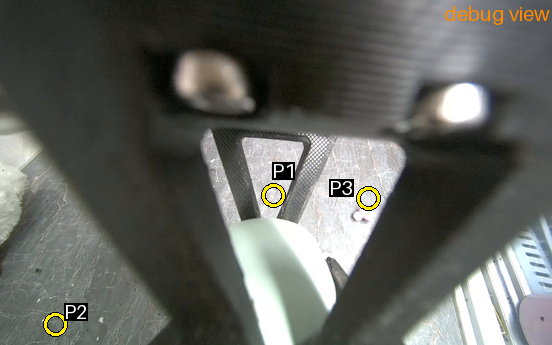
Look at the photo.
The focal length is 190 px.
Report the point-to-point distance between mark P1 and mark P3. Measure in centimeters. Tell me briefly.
Estimated: 15.0 centimetres.
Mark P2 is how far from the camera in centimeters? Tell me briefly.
I'd estimate 22.9 centimetres.
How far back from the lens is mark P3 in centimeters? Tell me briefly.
30.6 centimetres or so.
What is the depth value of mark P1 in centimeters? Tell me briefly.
31.4 centimetres from the camera.
